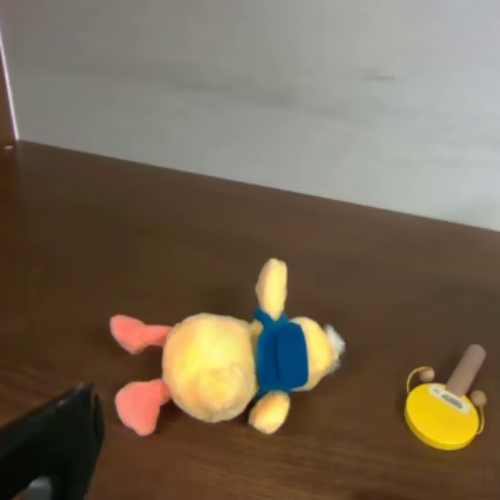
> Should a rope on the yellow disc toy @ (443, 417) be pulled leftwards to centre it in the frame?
Yes.
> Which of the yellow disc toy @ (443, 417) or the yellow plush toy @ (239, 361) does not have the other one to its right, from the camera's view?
The yellow disc toy.
